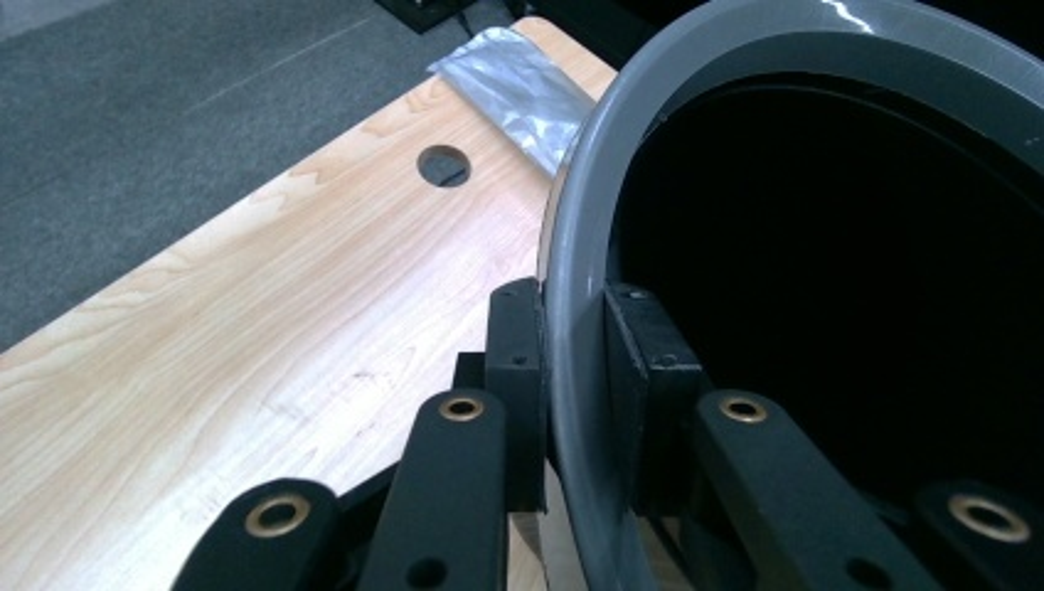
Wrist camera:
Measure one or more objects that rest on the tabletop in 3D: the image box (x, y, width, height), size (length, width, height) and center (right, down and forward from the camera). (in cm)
- silver plastic bag: [428, 27, 165, 150], [17.1, 9.5, 3.9], [0.1, -19.7, 52.5] cm

